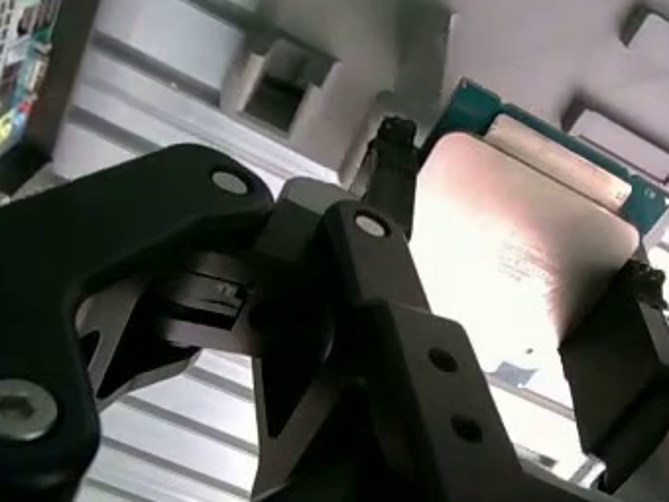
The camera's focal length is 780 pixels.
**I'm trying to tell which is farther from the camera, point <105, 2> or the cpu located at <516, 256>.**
Looks like point <105, 2>.

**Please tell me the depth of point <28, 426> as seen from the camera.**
The depth is 7 cm.

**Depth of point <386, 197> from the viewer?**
Estimated at 12 cm.

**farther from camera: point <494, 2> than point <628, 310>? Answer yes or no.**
Yes

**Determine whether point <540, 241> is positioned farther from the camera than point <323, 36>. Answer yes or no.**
No

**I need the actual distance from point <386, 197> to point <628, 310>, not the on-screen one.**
About 5 cm.

